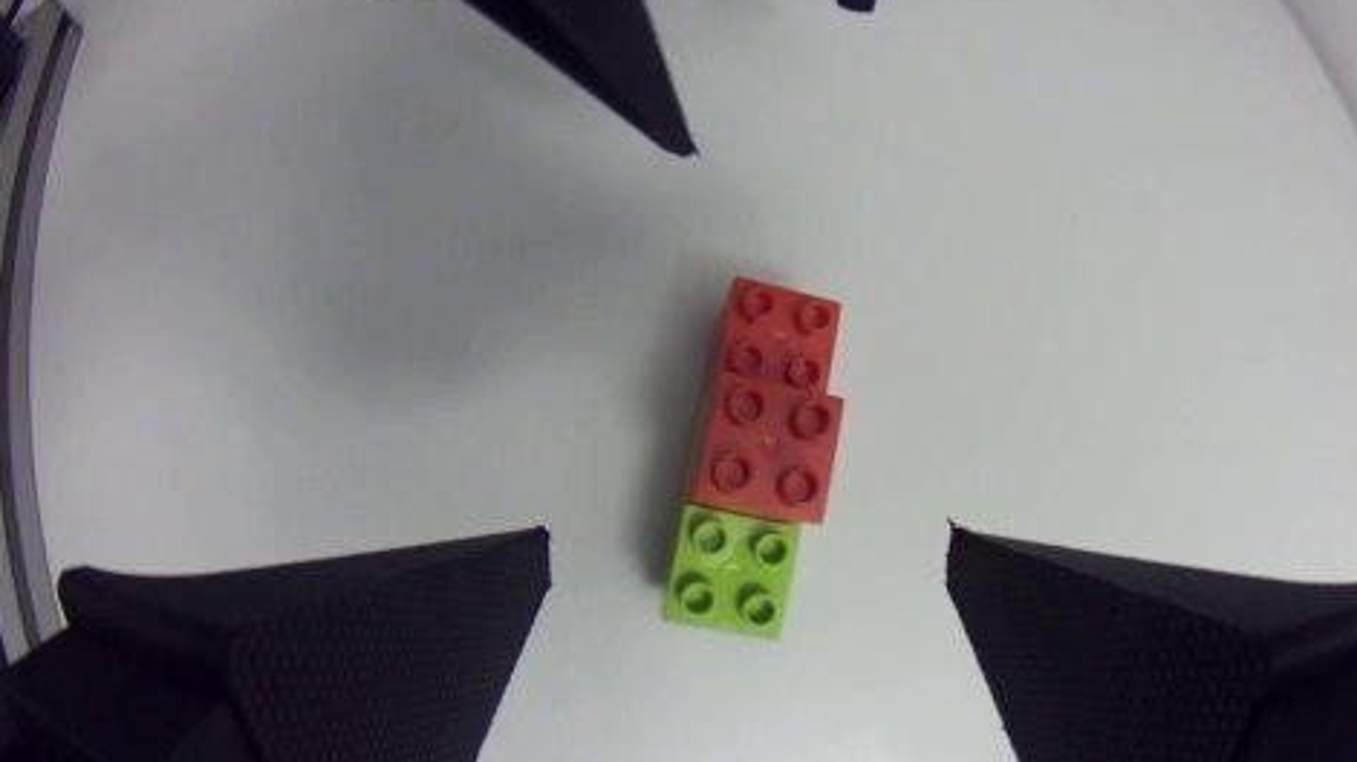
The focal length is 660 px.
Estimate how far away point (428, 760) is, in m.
0.066
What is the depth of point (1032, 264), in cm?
23.4
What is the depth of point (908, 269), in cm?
22.2
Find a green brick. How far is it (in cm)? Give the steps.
Location: (734, 549)
Edges: (673, 561), (789, 582)
Apparent size = sqrt((789 - 673)^2 + (582 - 561)^2) = 118 px
True size: about 3.0 cm
Depth = focal length * true size / apparent size = 660 * 3.0 / 118 = 16.8 cm
